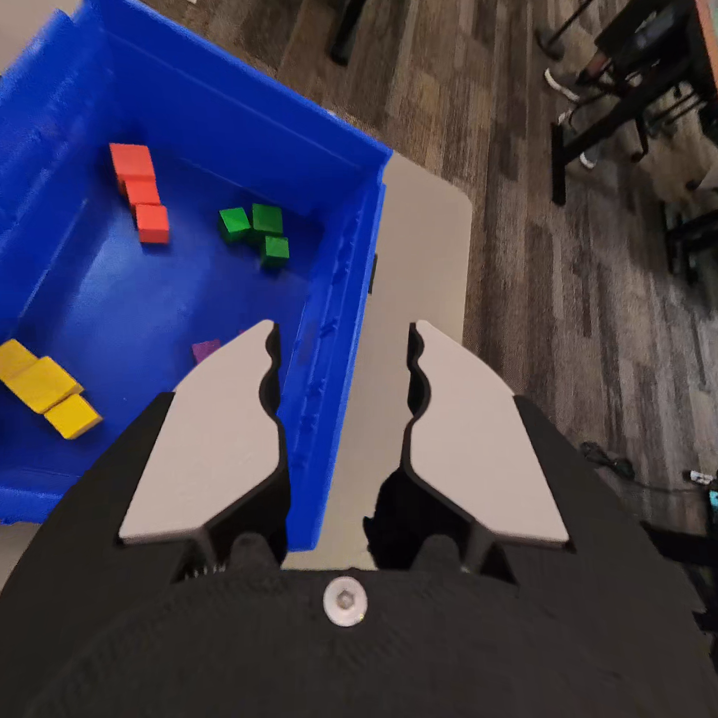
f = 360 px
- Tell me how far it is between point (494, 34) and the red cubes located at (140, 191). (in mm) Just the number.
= 2648
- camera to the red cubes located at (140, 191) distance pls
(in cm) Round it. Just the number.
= 26
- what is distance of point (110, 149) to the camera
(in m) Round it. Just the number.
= 0.25
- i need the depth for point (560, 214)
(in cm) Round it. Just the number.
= 191
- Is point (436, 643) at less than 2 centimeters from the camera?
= No.
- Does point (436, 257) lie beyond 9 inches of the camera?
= Yes.
